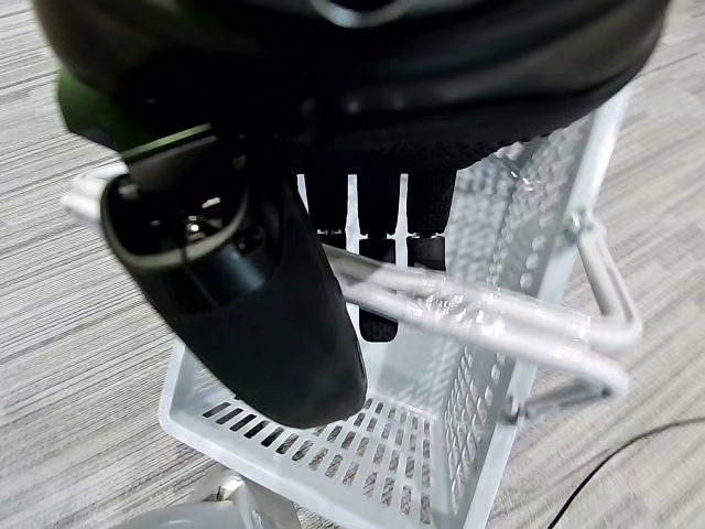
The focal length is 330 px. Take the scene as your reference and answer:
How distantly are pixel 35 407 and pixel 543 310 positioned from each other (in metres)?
0.77

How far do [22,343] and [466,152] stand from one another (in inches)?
32.78

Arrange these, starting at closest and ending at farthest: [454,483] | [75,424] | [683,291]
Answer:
[454,483]
[75,424]
[683,291]

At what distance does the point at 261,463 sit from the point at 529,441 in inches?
19.61

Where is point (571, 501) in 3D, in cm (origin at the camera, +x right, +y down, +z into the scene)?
(35.4, 36.5, 53.4)

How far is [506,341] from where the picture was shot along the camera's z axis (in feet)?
0.43

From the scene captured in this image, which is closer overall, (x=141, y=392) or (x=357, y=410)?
(x=357, y=410)

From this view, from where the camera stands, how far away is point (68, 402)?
0.56 meters

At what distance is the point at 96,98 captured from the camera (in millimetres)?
50

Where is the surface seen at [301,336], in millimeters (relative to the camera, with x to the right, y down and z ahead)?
(-10, 12, 66)

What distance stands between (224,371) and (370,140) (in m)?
0.05

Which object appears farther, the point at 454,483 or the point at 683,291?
the point at 683,291

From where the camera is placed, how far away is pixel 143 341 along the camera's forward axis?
61.1cm

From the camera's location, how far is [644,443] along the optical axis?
57.5cm

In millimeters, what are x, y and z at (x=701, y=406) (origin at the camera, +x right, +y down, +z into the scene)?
(650, 242, 607)

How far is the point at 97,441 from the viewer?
1.777ft

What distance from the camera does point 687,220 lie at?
78.1 cm

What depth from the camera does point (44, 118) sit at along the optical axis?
82.3cm

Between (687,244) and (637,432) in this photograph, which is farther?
(687,244)

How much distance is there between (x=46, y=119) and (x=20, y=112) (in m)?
0.08

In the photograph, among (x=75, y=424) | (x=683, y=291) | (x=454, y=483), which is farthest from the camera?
(x=683, y=291)

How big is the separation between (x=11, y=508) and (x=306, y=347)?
2.474ft

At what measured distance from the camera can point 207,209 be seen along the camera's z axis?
0.173 ft
